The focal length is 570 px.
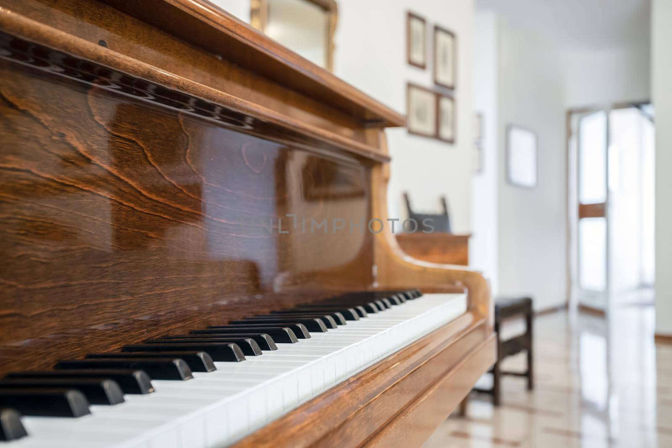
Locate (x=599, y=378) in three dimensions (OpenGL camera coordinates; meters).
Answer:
(1.58, -0.93, -3.40)

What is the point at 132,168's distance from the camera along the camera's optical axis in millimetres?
783

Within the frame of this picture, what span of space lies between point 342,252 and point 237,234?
0.47 m

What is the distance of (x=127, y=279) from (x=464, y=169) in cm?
368

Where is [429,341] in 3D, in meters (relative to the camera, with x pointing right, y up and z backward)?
(0.18, -0.22, -1.08)

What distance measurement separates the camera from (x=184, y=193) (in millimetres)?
893

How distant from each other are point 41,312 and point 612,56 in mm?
7687

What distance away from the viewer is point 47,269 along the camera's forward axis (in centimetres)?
65

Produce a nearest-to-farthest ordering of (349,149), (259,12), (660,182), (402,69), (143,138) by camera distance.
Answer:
(143,138) → (349,149) → (259,12) → (402,69) → (660,182)

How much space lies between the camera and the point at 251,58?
1033 millimetres

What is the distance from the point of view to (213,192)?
96cm

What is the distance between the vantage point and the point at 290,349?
0.75 m

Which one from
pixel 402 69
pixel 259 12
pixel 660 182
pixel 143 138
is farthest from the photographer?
pixel 660 182

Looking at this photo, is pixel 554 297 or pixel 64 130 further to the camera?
pixel 554 297

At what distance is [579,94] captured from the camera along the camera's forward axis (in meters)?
7.23

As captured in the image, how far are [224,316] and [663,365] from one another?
12.4 ft

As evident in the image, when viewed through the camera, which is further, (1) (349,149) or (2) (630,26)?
(2) (630,26)

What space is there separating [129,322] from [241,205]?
34 cm

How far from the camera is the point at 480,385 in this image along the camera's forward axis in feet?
10.4

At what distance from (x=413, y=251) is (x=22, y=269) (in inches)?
91.9

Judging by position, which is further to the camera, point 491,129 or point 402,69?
point 491,129

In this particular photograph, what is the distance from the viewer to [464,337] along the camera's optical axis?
51.6 inches

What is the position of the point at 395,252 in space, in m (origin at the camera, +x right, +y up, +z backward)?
(0.17, -0.08, -1.60)
